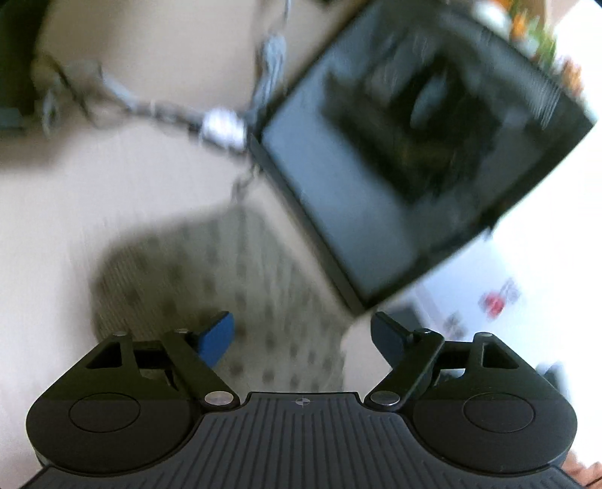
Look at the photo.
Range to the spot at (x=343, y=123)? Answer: 37.4 centimeters
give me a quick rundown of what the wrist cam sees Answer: A tilted, blurry view of a pale surface with a large dark-framed glossy panel that looks like a screen, and a spotted grey-green item beside it. Cables with a white piece run along the upper left, and something colorful sits at the top right. The black gripper with blue pads fills the bottom edge.
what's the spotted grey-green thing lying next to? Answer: The dark-framed screen-like panel
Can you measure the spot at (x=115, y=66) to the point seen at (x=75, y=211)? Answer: 23.5 centimeters
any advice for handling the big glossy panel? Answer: Hold it by the frame, don't press the glossy face
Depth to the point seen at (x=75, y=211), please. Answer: 21.2 centimeters
